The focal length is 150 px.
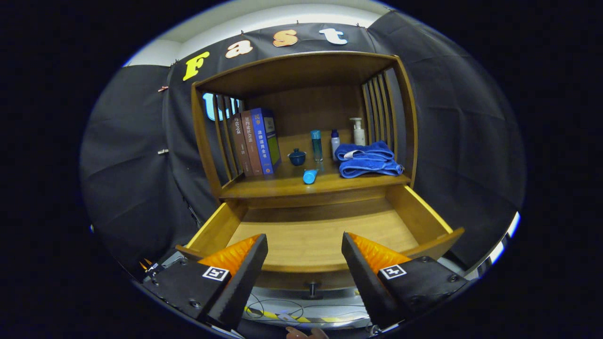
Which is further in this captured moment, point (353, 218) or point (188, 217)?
point (188, 217)

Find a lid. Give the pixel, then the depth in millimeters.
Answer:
(296, 154), 602 millimeters

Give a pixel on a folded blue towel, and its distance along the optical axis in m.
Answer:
(369, 155), 0.397 m

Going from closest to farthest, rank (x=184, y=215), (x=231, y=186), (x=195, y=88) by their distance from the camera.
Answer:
(x=195, y=88), (x=231, y=186), (x=184, y=215)

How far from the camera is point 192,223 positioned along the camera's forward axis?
130.1 centimetres

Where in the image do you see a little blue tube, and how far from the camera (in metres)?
(310,176), 0.419 metres

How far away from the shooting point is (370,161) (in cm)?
38.7

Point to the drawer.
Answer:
(325, 235)

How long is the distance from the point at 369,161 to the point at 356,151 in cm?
5.2

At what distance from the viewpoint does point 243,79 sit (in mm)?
349

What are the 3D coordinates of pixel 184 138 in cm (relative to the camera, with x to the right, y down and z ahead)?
(-108.6, -38.3, 103.8)

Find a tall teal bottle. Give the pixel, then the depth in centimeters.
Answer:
(316, 145), 58.1 centimeters

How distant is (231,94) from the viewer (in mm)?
454

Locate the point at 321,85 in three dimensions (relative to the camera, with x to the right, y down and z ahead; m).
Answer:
(0.069, -0.433, 0.540)

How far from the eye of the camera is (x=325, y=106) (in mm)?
598

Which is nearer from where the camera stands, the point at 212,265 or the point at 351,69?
the point at 212,265

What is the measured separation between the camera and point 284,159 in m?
0.694

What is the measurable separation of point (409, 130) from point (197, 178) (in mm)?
1578

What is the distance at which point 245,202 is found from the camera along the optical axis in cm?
50.8

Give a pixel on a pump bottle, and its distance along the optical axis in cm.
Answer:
[359,131], 56.4 cm

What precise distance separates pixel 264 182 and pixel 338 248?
0.312 meters

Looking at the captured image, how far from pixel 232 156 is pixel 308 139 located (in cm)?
33.1

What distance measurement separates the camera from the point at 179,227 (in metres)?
1.122
